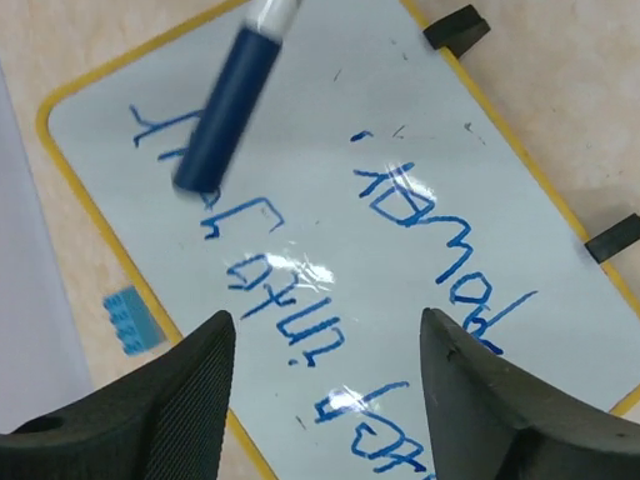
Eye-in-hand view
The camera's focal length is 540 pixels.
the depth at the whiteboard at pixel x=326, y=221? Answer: 27.5 cm
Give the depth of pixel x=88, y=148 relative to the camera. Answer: 27.0 cm
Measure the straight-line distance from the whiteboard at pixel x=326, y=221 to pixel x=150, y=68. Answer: 12.2 cm
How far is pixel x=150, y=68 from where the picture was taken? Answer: 28.2 cm
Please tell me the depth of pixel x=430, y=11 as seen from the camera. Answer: 33.1 cm
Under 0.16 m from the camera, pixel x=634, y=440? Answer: yes
